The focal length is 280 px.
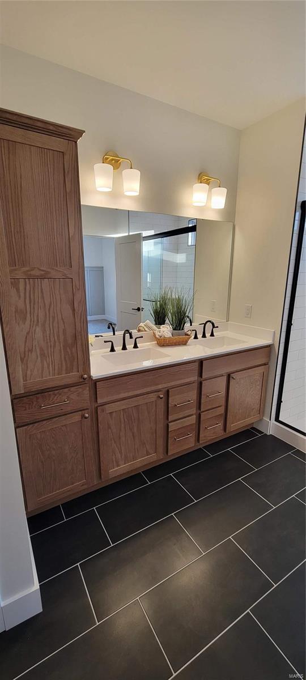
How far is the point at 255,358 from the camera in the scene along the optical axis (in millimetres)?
2379

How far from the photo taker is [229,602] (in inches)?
50.4

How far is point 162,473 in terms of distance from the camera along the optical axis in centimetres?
209

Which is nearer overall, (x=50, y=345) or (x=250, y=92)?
(x=50, y=345)

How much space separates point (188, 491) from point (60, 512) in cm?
83

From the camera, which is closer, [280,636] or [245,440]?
[280,636]

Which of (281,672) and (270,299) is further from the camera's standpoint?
(270,299)

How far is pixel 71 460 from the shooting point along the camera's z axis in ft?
5.47

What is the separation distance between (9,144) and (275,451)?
2.65 metres

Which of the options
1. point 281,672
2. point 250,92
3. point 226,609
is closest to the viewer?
point 281,672

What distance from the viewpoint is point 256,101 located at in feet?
6.72

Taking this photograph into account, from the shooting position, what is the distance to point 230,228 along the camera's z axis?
8.75ft

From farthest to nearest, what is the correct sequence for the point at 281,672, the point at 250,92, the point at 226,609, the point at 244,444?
1. the point at 244,444
2. the point at 250,92
3. the point at 226,609
4. the point at 281,672

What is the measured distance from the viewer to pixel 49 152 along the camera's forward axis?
4.27 feet

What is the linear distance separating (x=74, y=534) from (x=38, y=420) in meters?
0.69

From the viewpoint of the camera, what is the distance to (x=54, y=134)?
1.29 meters

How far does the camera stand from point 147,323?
2361 millimetres

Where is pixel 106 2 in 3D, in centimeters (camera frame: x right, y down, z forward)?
(-21, -152, 128)

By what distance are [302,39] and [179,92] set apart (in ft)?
2.50

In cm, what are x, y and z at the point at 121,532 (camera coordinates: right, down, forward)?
(-18, 109, 161)

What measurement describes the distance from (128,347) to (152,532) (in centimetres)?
123

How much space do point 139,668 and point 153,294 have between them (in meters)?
2.09

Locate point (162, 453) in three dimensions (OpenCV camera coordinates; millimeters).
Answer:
(68, 819, 2057)
